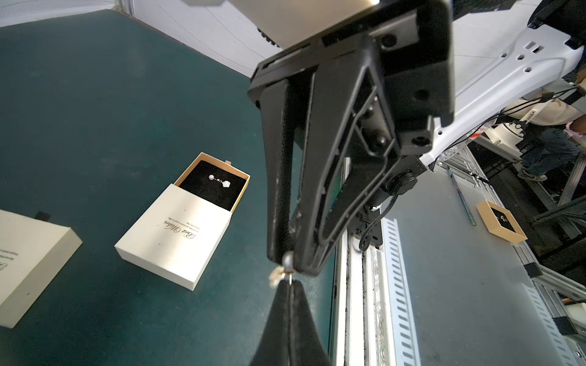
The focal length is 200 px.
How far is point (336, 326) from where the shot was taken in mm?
277

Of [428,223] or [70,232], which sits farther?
[428,223]

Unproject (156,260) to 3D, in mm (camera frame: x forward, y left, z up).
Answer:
(217, 142, -83)

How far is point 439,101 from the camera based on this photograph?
0.091 metres

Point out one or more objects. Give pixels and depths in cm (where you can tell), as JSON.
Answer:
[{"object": "drawer", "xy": [243, 187], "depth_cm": 32.8}, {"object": "earring", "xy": [280, 273]}, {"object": "desk", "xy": [95, 95], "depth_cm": 35.8}, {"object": "box", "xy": [177, 235], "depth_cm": 23.9}]

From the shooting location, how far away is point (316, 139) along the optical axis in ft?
0.271

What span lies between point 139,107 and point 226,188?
23.1cm

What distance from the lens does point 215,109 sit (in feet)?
1.457

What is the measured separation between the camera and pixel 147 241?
8.84 inches

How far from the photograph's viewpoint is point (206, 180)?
0.315 m

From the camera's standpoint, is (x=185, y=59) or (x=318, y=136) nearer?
(x=318, y=136)

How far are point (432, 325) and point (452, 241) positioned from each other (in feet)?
0.711

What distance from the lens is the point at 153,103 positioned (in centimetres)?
39.3

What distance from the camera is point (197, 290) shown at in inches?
9.62

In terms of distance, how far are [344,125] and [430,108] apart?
4.9cm

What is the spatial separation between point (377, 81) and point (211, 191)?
0.906ft

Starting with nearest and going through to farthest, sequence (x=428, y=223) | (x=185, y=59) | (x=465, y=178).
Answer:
1. (x=428, y=223)
2. (x=185, y=59)
3. (x=465, y=178)

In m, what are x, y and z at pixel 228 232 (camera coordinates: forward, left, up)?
(0.299, 0.090, -0.076)
